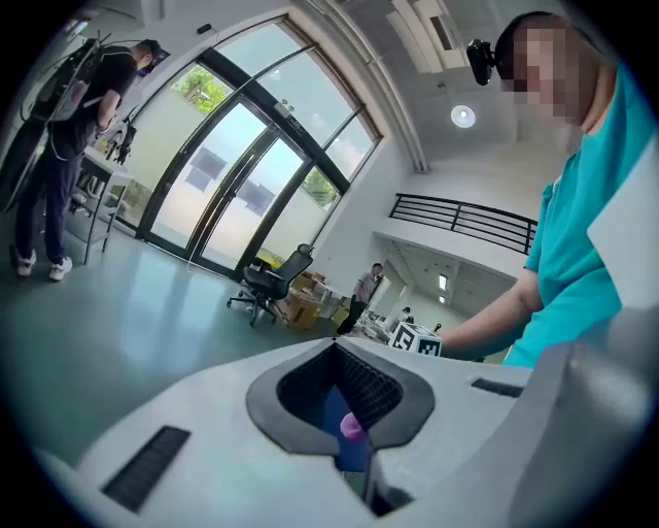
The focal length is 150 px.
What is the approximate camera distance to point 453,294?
15.056 ft

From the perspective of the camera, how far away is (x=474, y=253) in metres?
2.175

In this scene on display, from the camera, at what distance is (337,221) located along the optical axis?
289.9cm

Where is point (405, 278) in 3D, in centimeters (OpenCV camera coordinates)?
(305.7, 71.4, 598.2)

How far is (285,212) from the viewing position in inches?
100.11

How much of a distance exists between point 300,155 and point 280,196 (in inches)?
31.66

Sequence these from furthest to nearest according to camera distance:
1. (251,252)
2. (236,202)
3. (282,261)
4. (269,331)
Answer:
(282,261) → (251,252) → (236,202) → (269,331)

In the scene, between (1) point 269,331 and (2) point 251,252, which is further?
(2) point 251,252

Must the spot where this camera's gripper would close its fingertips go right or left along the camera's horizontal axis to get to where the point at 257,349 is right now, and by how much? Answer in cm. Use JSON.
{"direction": "left", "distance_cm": 70.5}

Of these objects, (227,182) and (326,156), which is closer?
(227,182)

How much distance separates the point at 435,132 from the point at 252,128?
4103 mm

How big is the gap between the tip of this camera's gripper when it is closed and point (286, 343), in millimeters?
1866

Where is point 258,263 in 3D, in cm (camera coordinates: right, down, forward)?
(-105.4, 2.9, 218.5)

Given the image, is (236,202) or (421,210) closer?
(236,202)

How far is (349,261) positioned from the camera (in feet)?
11.416

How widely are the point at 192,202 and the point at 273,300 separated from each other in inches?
74.47

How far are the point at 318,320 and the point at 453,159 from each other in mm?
5184

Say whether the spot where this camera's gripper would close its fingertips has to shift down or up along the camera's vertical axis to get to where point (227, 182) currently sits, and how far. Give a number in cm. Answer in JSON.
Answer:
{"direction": "up", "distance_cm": 117.0}

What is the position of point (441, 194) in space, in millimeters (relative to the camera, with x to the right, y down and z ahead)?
(2607, -1579, 3046)

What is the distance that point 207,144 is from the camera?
1.461 metres

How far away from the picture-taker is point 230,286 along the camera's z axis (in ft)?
6.805

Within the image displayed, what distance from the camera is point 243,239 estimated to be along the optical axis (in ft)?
7.423

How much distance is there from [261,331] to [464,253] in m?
3.396

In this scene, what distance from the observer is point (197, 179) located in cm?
156.1

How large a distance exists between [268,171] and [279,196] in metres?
0.430

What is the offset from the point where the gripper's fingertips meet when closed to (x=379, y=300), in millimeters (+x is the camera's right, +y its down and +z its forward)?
(1882, 1453, 5636)

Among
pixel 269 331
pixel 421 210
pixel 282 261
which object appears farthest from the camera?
pixel 421 210
